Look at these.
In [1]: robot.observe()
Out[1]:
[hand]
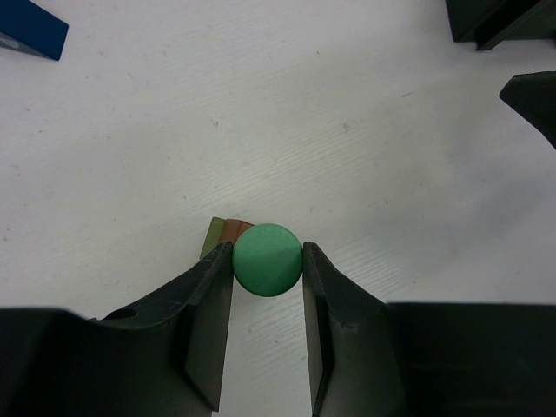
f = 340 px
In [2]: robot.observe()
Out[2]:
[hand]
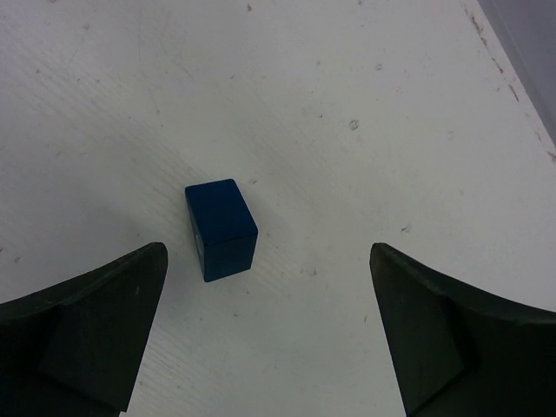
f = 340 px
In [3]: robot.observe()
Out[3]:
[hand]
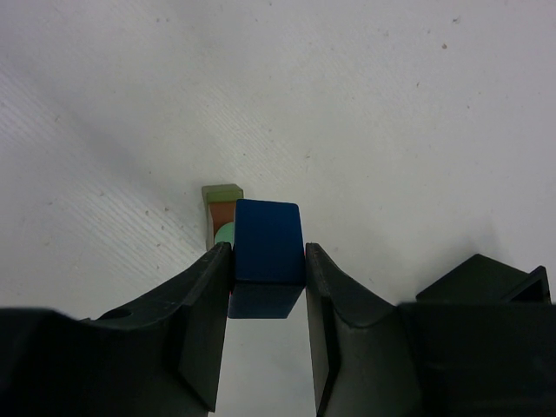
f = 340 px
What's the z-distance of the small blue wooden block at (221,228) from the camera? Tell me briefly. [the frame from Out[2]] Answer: About 0.178 meters.
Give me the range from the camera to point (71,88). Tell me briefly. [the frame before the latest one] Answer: Roughly 0.165 meters.
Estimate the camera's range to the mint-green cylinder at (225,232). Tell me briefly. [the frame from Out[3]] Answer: 0.241 meters, roughly.
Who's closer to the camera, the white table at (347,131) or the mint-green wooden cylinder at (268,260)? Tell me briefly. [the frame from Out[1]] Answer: Should be the mint-green wooden cylinder.
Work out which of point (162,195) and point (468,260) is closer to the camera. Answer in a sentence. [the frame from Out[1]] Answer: Pretty sure it's point (162,195).
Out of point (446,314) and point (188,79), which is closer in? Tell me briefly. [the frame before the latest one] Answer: Point (446,314), it seems.
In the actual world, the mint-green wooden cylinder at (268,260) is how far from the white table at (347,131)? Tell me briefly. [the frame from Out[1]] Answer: Somewhere around 0.169 meters.
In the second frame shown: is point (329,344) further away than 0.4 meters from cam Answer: No.
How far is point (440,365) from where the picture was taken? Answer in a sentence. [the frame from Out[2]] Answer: It's about 0.085 meters away.
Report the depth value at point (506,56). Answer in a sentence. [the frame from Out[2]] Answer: The depth is 0.294 meters.
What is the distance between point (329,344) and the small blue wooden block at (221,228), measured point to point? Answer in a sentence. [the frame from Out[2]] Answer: It's about 0.124 meters.
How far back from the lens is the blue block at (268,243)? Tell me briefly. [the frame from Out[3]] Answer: 0.143 meters.
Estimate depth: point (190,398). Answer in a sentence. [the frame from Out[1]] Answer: I'd say 0.081 meters.
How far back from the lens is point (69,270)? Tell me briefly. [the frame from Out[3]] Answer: 0.269 meters, roughly.
